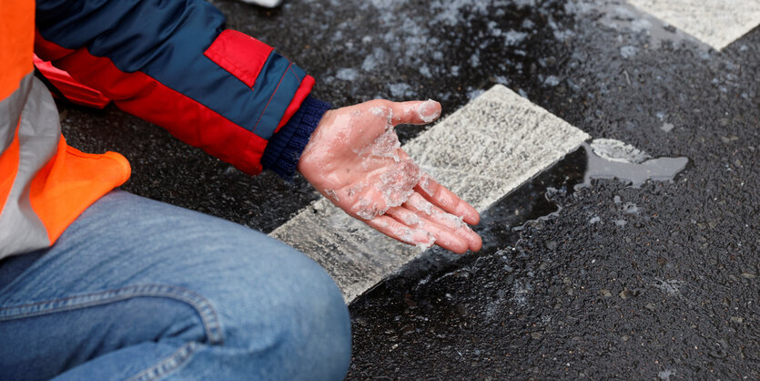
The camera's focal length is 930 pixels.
Q: Roughly how far is the navy blue cuff near (293,139) from point (615,189) in the actual scene? Tell me briefly.
A: 39.4 centimetres or so.
Q: I want to know how far point (115,299) is from point (387,76). Tell me briefly.
A: That's roughly 61.4 centimetres.
Q: How far from the camera would you say the navy blue cuff is? Tell me briefly.
A: 89.2 centimetres, roughly.
Q: distance camera point (115,299)
Tell me briefly.
A: It's roughly 71.6 centimetres from the lens.
Q: I wonder if point (387,76) is further away from the camera than point (215,233). Write 1 for yes and 0 for no.
A: 1
Q: In this picture, how far from the camera is point (615,189)? Tell me briefly.
A: About 106.4 centimetres.
